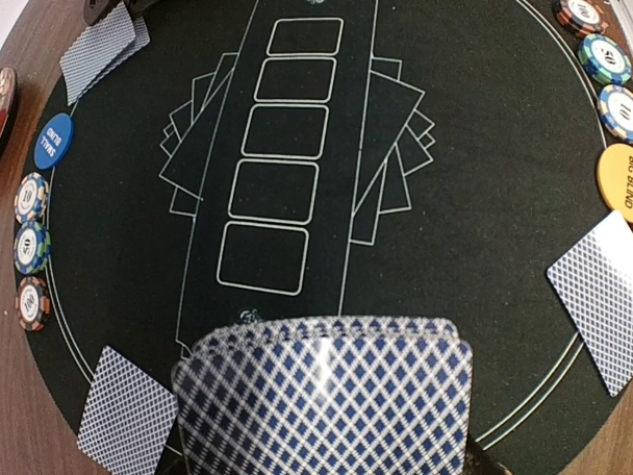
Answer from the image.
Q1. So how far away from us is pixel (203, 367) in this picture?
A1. approximately 0.062 meters

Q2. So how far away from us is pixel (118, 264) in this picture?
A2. approximately 0.192 meters

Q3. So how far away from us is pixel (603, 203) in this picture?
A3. approximately 0.148 meters

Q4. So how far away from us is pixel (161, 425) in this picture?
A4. approximately 0.166 meters

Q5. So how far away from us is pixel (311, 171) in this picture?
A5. approximately 0.180 meters

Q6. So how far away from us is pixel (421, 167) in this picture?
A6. approximately 0.171 meters

